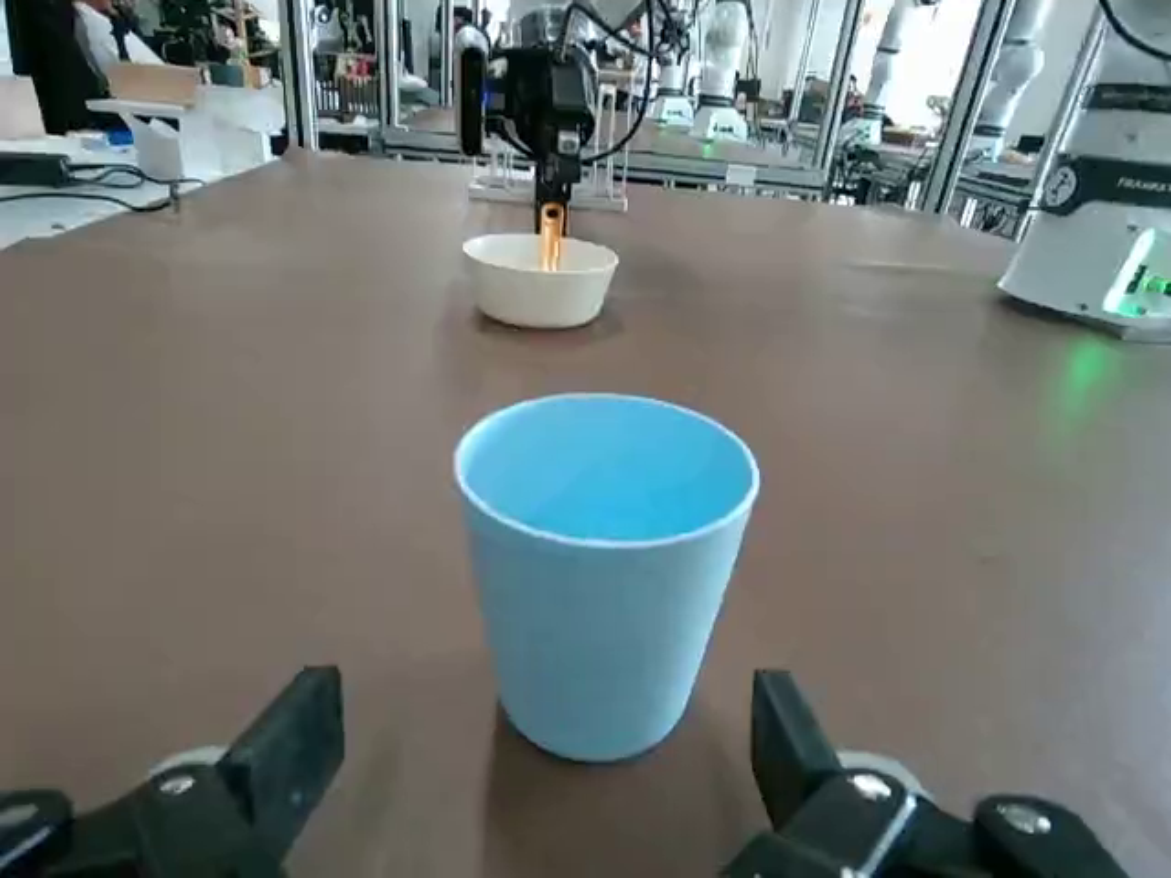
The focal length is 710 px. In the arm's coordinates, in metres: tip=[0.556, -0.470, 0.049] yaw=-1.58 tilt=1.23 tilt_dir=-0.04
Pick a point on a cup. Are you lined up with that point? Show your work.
Cup: at (608, 597)
Going straight down, the gripper lands at: (540, 826)
Offset right in the image: about 0.011 m
Offset up in the image: about 0.009 m
Image right, in the arm's axes = (cos(yaw), sin(yaw)) = (cos(-1.58), sin(-1.58)) = (-0.009, -1.000)
Image up, in the arm's axes = (-sin(yaw), cos(yaw)) = (1.000, -0.009)
Move = offset right * image right + offset up * image up = 0.011 * (-0.009, -1.000) + 0.009 * (1.000, -0.009) = (0.009, -0.011) m
Goal = tip + move = (0.556, -0.470) + (0.009, -0.011) = (0.565, -0.481) m
Distance to move = sqrt(0.009^2 + (-0.011)^2) = 0.014 m
Lined up (within 0.02 m)? 0.014 < 0.02, so yes
